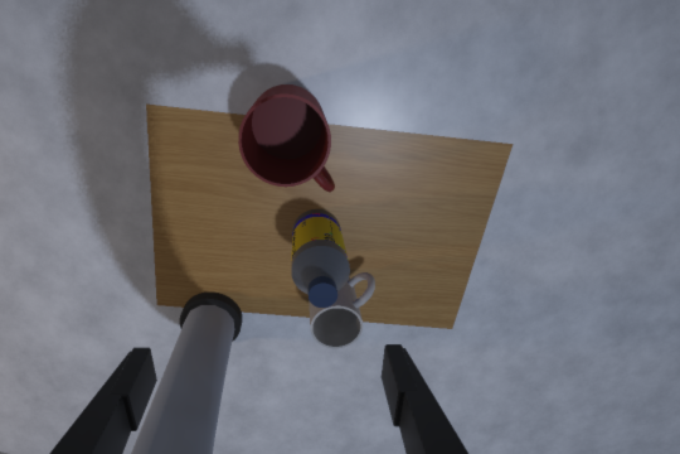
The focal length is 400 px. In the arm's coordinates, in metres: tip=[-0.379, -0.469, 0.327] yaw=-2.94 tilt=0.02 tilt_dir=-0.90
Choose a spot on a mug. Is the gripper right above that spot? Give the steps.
Mug: pixel (286, 138)
Going straight down, the gripper lands at: (289, 142)
Gap right in the image ≈ -0.003 m
Gap up in the image ≈ 0.005 m
Image right, in the arm's axes = (cos(yaw), sin(yaw)) = (cos(-2.94), sin(-2.94)) = (-0.980, -0.200)
Image up, in the arm's axes = (-sin(yaw), cos(yaw)) = (0.200, -0.980)
Move = gap right * image right + gap up * image up = -0.003 * (-0.980, -0.200) + 0.005 * (0.200, -0.980) = (0.004, -0.004) m
Target = tip + move = (-0.379, -0.469) + (0.004, -0.004) = (-0.375, -0.473) m
Length of the move = sqrt(0.004^2 + (-0.004)^2) = 0.006 m
Lined up (within 0.02 m)? 0.006 < 0.02, so yes
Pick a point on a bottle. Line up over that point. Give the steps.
Bottle: pixel (319, 256)
Going straight down, the gripper lands at: (289, 142)
Gap right in the image ≈ 0.033 m
Gap up in the image ≈ -0.097 m
Image right, in the arm's axes = (cos(yaw), sin(yaw)) = (cos(-2.94), sin(-2.94)) = (-0.980, -0.200)
Image up, in the arm's axes = (-sin(yaw), cos(yaw)) = (0.200, -0.980)
Move = gap right * image right + gap up * image up = 0.033 * (-0.980, -0.200) + (-0.097) * (0.200, -0.980) = (-0.052, 0.088) m
Target = tip + move = (-0.379, -0.469) + (-0.052, 0.088) = (-0.431, -0.381) m
Length of the move = sqrt((-0.052)^2 + 0.088^2) = 0.102 m
Lined up before the move (within 0.02 m)? 0.102 >= 0.02, so no
